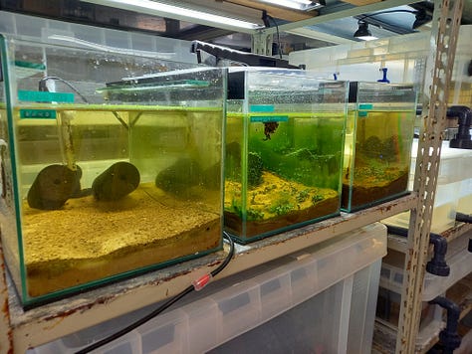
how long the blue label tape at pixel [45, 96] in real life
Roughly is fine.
0.06 m
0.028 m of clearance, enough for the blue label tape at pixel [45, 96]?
yes
